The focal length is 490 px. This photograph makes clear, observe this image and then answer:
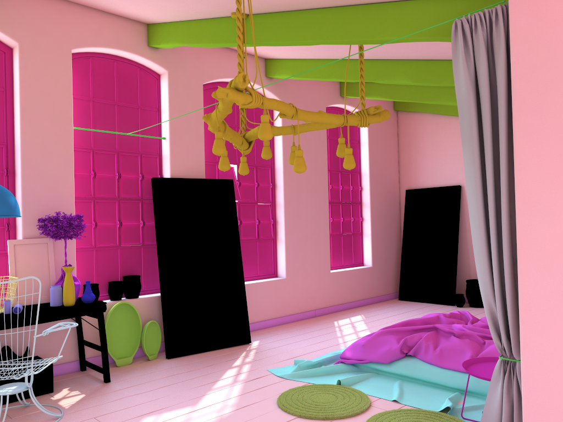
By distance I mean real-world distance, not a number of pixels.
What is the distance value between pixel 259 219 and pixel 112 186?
242cm

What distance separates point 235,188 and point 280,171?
0.89m

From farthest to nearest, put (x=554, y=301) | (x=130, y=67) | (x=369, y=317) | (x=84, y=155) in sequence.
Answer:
(x=369, y=317) → (x=130, y=67) → (x=84, y=155) → (x=554, y=301)

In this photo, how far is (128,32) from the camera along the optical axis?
5952mm

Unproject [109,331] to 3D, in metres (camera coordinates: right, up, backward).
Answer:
(-1.99, -1.32, -5.62)

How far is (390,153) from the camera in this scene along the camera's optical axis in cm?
989

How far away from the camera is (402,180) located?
10037mm

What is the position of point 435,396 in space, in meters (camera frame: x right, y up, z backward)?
(1.36, -1.59, -4.31)

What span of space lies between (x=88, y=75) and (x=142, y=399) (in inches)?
148

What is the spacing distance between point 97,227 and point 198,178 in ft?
4.83

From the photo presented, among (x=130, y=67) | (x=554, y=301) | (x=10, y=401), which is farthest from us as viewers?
(x=130, y=67)

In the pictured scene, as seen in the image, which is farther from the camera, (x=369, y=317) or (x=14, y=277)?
(x=369, y=317)

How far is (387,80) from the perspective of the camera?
5.96m

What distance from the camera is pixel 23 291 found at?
4.96 meters

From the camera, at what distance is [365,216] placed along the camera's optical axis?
9439 millimetres

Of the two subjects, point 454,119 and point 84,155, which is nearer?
point 84,155

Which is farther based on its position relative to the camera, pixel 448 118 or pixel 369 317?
pixel 448 118

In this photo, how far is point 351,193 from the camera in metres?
9.27

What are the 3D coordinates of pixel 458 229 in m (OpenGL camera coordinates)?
(3.27, -0.25, -9.02)

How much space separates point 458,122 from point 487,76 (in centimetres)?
678

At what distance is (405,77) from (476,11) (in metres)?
2.95

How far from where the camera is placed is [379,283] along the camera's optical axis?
9468 millimetres

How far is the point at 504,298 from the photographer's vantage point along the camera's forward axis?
2889mm
